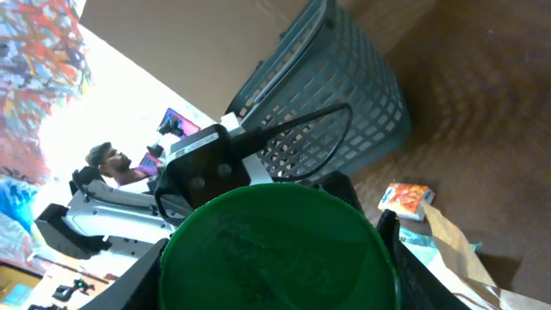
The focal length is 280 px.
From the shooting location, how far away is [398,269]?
0.238ft

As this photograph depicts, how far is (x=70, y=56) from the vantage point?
273.9 centimetres

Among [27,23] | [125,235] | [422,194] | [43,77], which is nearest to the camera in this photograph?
[125,235]

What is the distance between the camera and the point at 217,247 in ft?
0.260

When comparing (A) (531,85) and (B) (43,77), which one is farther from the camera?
(B) (43,77)

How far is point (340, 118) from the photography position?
50.7 centimetres

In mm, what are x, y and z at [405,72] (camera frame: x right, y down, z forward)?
(320, -197, 673)

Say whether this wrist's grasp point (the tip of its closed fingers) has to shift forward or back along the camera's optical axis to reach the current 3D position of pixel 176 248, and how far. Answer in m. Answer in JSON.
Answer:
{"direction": "back", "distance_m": 0.017}

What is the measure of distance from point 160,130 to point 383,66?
2.726m

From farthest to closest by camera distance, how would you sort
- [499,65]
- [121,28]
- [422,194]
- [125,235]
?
[121,28] → [499,65] → [422,194] → [125,235]

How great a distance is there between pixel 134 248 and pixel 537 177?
21.12 inches

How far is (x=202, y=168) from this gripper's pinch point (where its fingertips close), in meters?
0.093

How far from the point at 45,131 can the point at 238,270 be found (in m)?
3.873

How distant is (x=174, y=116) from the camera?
2.880m

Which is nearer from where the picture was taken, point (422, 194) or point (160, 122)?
point (422, 194)

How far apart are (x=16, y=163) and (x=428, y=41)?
4163 mm

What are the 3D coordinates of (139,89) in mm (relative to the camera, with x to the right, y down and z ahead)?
(-1366, -660, 2854)

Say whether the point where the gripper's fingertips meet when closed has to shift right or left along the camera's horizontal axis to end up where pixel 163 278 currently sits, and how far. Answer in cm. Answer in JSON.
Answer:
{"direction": "left", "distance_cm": 2.9}

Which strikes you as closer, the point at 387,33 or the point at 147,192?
the point at 147,192

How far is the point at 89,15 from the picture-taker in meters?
0.846

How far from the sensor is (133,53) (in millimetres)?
883

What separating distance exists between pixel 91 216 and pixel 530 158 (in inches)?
21.69

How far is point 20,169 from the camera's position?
3.201m

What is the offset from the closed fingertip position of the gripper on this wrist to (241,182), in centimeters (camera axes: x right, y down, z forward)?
(-2.1, -1.6, 9.0)

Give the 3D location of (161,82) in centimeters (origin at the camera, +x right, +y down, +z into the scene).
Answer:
(-36.9, -23.9, 92.2)

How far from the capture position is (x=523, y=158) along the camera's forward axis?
1.139 feet

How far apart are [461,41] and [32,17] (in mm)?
3520
